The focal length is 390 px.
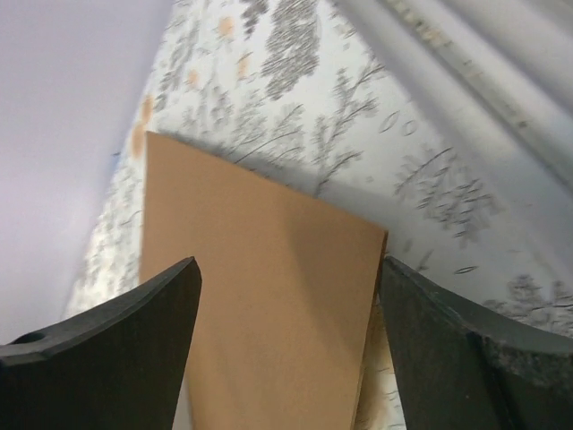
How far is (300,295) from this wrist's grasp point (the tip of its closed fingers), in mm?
72

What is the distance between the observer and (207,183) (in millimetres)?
293

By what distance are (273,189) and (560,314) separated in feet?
0.485

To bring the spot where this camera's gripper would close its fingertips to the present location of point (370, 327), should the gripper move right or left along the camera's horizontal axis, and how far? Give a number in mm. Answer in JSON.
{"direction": "right", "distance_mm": 38}

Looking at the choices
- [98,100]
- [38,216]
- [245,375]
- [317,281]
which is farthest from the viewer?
[38,216]

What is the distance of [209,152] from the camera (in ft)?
0.992

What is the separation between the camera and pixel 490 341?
2.71 inches

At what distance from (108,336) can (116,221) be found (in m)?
0.444

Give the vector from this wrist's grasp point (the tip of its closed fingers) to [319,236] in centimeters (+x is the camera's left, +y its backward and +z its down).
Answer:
(-1.6, -5.6, -0.8)

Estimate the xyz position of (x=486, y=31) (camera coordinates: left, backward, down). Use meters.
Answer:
(-0.075, -0.144, -0.069)

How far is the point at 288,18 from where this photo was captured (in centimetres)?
23.2

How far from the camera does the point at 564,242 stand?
122mm

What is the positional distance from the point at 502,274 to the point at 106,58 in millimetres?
397

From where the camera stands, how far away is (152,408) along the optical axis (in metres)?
0.099

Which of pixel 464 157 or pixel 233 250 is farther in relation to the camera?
pixel 233 250

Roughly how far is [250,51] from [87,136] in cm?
27.5

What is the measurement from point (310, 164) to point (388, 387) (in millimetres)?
118

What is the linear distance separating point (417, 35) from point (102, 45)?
0.322 metres

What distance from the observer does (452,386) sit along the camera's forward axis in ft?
0.272

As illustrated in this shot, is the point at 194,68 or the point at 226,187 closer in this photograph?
the point at 226,187

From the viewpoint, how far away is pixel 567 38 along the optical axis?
0.124 meters

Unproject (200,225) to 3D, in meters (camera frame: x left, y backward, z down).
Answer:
(0.067, -0.307, 0.008)

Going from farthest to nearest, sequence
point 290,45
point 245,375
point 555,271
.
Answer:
point 245,375, point 290,45, point 555,271

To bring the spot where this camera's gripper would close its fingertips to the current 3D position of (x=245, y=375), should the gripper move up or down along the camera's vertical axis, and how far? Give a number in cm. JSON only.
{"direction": "down", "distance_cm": 8.7}

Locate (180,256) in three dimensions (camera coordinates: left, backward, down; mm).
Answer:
(91, -335, 36)

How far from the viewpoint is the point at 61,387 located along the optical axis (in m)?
0.061

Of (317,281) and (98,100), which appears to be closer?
(317,281)
